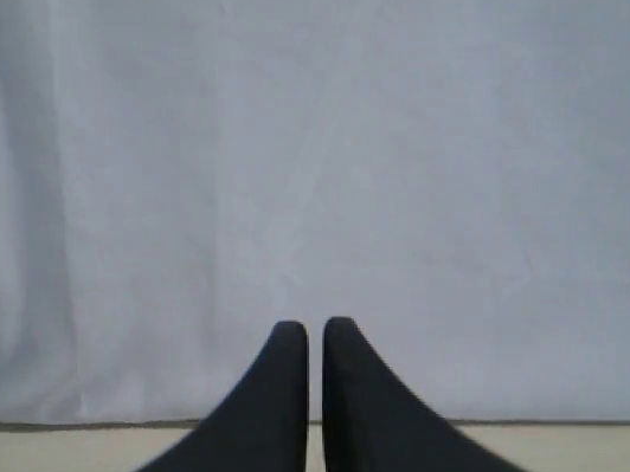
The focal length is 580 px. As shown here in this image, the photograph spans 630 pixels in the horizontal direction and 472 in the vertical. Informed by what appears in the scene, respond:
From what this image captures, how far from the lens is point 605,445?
2.154 feet

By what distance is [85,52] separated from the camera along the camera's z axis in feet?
2.08

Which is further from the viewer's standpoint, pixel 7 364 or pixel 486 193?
pixel 7 364

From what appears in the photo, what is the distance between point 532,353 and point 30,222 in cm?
61.4

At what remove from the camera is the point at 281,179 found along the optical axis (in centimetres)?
65.5

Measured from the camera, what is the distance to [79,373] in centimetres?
76.1

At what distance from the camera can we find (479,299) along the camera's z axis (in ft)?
2.22

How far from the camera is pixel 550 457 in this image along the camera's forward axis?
2.128 feet

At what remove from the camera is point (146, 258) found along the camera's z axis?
0.70 meters

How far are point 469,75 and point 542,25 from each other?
8.2 cm

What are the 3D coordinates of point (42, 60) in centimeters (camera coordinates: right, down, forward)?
(-30.5, -19.6, 64.3)

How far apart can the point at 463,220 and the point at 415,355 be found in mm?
174

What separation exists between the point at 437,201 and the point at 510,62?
0.525ft

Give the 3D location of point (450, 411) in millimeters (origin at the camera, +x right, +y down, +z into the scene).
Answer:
(163, 212, 721)

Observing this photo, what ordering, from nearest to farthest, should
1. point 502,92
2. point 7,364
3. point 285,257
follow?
point 502,92
point 285,257
point 7,364

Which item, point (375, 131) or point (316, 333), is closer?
point (375, 131)

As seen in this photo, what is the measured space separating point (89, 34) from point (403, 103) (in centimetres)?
34.9

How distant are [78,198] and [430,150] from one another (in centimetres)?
41.1

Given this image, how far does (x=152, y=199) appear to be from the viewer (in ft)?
2.22

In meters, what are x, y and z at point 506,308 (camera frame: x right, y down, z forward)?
(0.216, 0.082, 0.676)

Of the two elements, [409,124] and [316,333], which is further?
[316,333]

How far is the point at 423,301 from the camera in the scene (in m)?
0.68

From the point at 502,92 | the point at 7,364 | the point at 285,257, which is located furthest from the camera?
the point at 7,364
